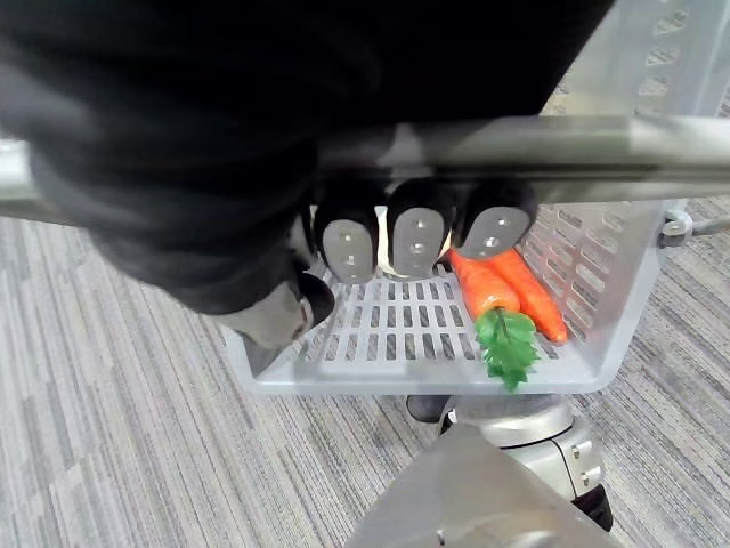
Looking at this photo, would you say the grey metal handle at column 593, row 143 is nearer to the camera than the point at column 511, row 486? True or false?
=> true
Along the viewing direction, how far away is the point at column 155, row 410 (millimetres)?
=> 644 mm
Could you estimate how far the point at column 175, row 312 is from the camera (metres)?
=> 0.721 m
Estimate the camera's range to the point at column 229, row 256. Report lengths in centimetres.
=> 6.7 cm
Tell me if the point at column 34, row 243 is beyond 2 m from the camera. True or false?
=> false
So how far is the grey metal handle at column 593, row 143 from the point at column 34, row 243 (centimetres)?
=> 122.7 cm
